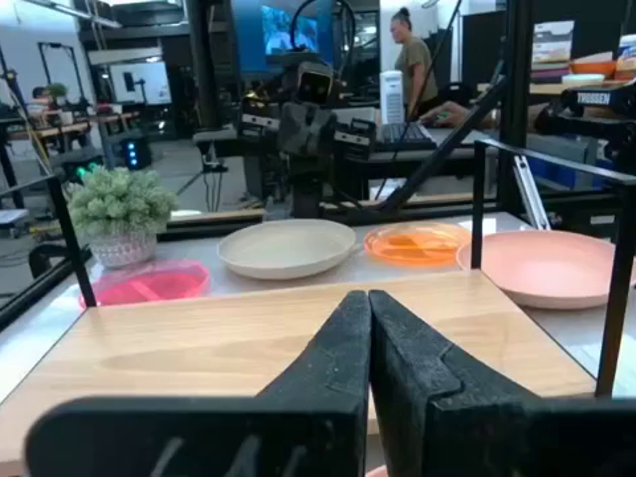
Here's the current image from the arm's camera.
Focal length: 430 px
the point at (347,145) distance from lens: 23.1 inches
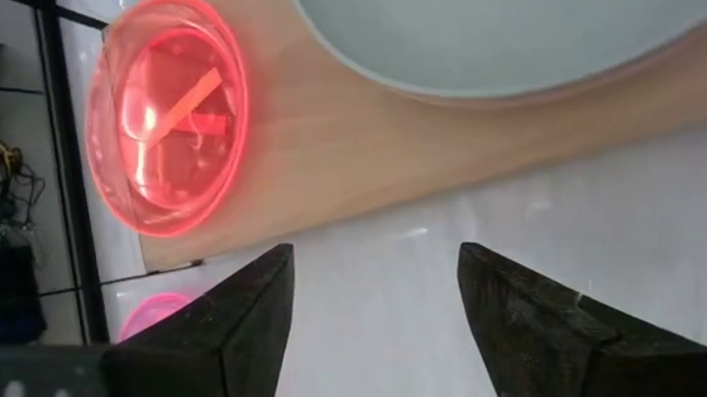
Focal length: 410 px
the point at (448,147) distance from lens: 7.8 inches
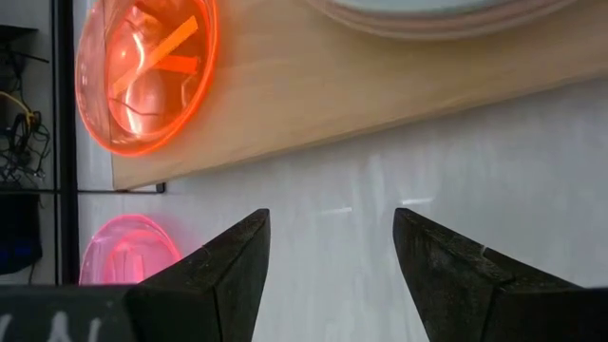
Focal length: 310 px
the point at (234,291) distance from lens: 2.7 inches
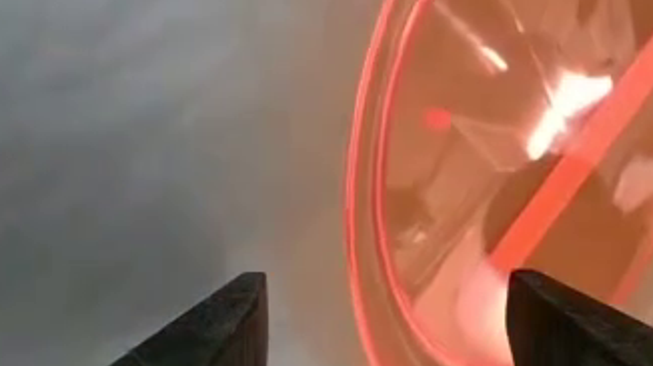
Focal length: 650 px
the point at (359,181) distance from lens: 5.5 inches
